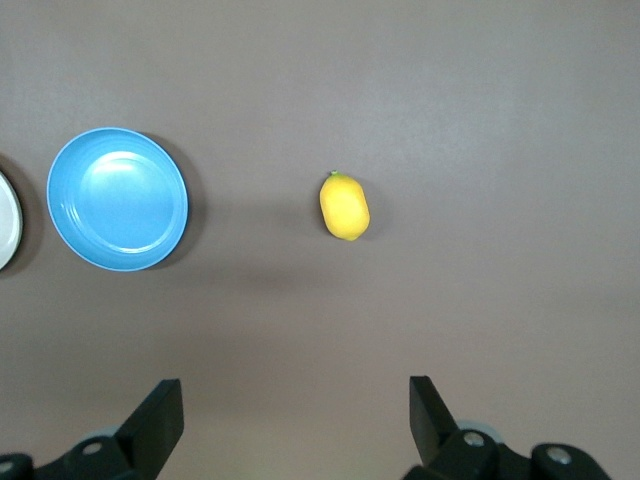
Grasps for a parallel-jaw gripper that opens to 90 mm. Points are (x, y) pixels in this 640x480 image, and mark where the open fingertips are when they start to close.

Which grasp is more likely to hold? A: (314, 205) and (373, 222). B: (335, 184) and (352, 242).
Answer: A

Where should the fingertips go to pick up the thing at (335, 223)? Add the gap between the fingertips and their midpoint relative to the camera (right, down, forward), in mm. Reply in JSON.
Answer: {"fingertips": [[315, 212], [373, 198]], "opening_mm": 77, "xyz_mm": [28, -46, 503]}

